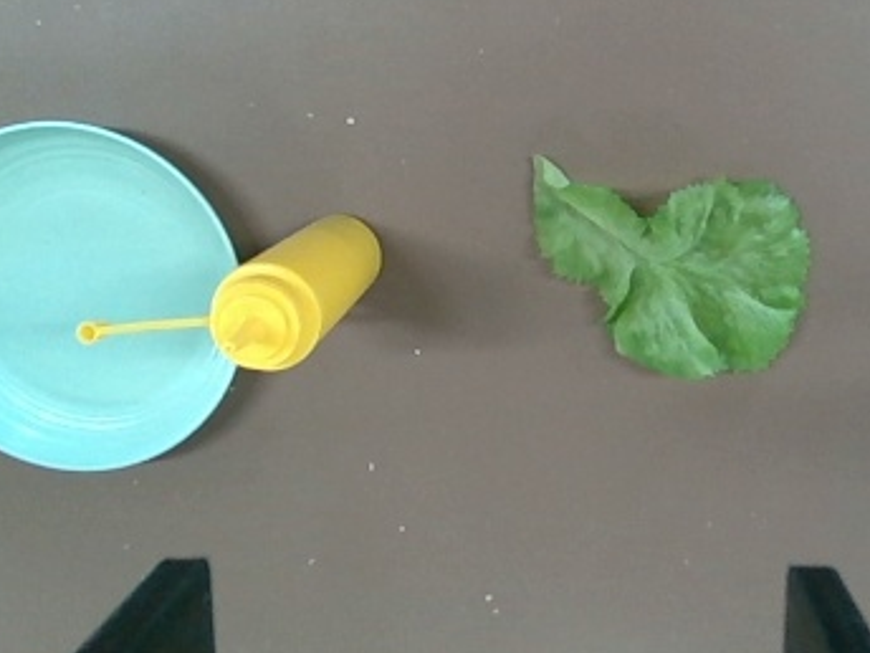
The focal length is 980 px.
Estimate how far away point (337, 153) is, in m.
0.544
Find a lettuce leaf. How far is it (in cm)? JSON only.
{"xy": [681, 274], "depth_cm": 54.2}
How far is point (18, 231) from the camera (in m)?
0.550
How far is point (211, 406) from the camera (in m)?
0.546
